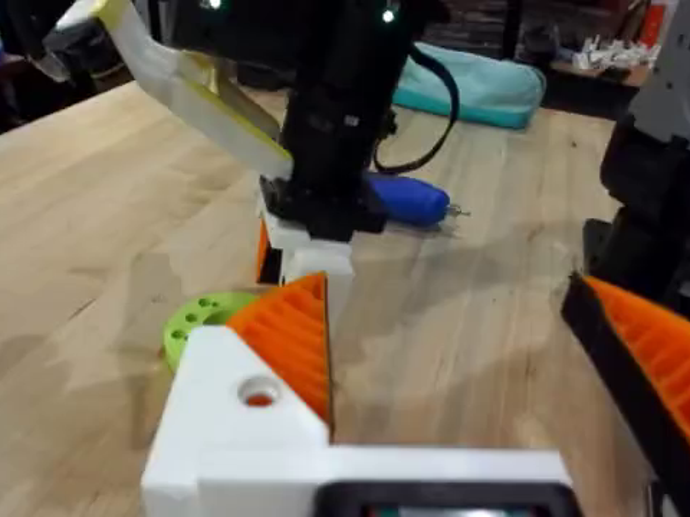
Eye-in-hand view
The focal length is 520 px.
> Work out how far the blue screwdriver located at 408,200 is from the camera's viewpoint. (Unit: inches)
20.8
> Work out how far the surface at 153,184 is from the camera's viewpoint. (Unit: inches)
22.5
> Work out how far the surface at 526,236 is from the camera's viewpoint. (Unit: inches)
21.8
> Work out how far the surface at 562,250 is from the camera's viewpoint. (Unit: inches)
21.1
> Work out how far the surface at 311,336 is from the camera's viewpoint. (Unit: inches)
5.4
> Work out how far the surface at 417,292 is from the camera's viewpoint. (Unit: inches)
18.0
